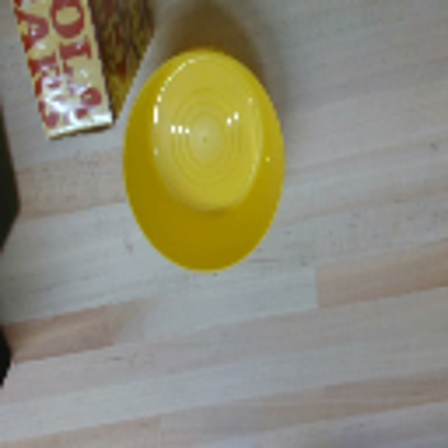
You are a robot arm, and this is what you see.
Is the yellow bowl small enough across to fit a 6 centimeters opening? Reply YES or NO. NO.
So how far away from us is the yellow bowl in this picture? 33.5 centimeters from the camera.
